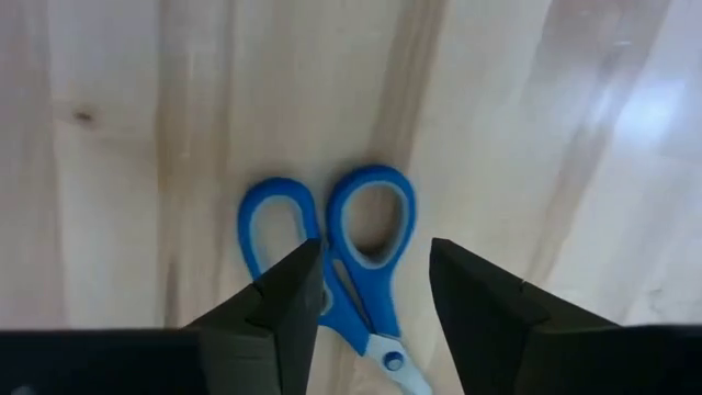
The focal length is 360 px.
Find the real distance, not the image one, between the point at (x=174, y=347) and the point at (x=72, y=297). Approximately 5.8 in
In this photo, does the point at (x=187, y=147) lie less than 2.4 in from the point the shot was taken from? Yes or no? No
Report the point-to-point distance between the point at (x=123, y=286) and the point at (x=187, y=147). Approximately 2.6 in
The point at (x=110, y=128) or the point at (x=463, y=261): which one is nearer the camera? The point at (x=463, y=261)
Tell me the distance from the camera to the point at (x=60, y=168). Approximately 4.9 in
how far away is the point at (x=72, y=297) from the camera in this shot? Approximately 5.6 in
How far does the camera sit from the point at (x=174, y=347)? Approximately 1.3 in
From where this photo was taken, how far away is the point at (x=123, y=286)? Approximately 5.7 in
